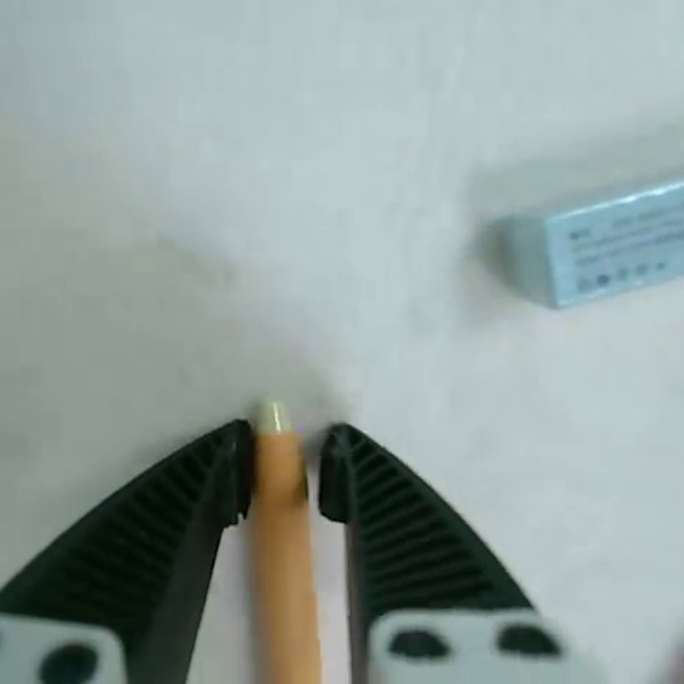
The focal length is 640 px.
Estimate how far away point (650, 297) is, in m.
0.129
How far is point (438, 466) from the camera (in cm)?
13.5
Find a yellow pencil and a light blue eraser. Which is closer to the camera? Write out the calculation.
Yellow pencil: at (284, 572), depth ≈ 13.6 cm
Light blue eraser: at (626, 235), depth ≈ 11.2 cm
Compare the depths: 11.2 < 13.6
Answer: light blue eraser
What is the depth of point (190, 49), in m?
0.117
